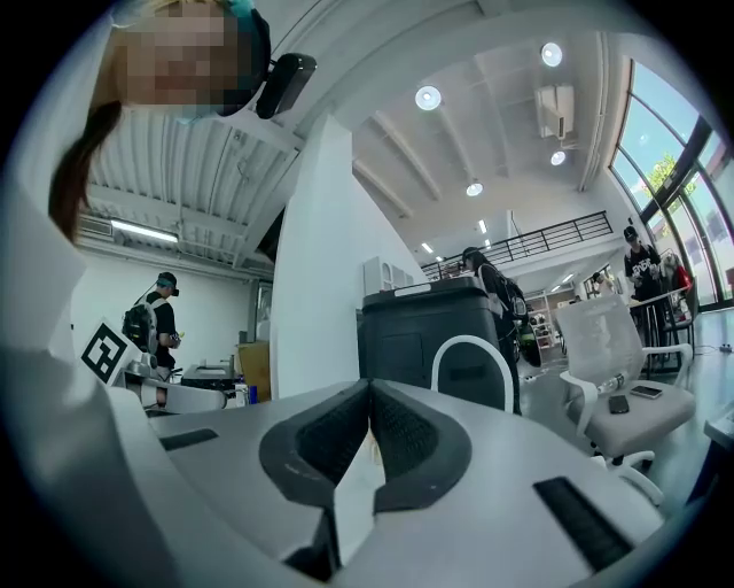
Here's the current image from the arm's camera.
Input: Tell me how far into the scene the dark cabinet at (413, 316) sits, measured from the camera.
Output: 0.63 m
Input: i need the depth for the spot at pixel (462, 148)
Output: 3.60 m
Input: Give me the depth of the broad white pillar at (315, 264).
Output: 0.60 m
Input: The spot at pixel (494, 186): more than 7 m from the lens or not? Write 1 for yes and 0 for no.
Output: 0
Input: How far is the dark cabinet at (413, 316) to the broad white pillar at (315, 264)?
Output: 0.40 m
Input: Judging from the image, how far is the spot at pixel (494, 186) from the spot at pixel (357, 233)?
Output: 5.23 m
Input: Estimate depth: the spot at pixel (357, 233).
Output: 2.35 m
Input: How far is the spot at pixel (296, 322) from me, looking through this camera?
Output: 0.54 m
